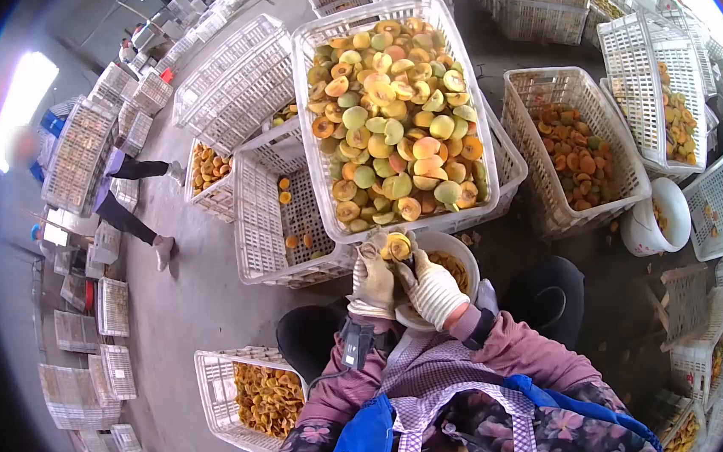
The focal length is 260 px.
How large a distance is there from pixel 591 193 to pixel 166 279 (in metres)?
2.197

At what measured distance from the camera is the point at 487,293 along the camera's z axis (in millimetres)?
524

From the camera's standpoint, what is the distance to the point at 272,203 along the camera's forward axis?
1.055 meters

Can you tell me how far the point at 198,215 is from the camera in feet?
4.548

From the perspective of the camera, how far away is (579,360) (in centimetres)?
22.9

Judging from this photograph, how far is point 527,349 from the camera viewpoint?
272mm

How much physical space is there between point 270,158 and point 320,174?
578mm

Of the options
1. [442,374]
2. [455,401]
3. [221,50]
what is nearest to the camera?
[455,401]

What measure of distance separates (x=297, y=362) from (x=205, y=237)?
1159 mm

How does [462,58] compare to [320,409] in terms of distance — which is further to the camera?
[462,58]

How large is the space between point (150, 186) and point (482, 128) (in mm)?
2712

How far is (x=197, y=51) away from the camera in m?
3.289

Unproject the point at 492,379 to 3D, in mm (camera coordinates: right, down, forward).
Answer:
(207, 251, 332)

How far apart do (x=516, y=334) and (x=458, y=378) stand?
0.133 metres

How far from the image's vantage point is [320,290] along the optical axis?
1.066 m

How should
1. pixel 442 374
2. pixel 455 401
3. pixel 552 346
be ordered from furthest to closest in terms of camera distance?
pixel 442 374, pixel 552 346, pixel 455 401

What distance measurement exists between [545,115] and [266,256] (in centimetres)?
115.4

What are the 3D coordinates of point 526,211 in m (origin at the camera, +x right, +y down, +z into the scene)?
(0.547, -0.053, 0.748)

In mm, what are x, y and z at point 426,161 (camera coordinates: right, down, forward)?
(116, -118, 452)

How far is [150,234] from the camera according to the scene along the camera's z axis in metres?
1.317

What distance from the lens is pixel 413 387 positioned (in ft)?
1.236

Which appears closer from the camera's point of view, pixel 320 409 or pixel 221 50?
pixel 320 409

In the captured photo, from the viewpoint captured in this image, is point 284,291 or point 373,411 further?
point 284,291
